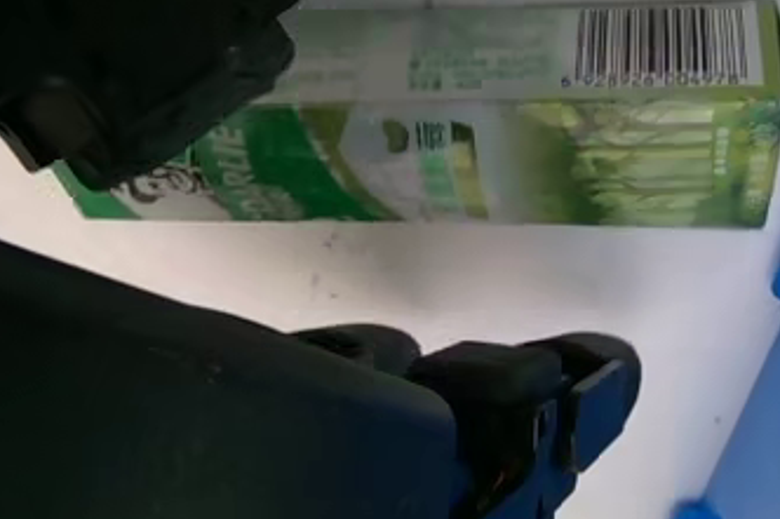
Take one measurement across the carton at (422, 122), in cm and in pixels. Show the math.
Real span ≈ 4.2 cm
Endpoints: (422, 10), (422, 221)
Apparent span = 221 − 10 = 211 px
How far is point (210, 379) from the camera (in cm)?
7.1
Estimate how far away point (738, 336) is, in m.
0.256
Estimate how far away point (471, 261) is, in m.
0.248
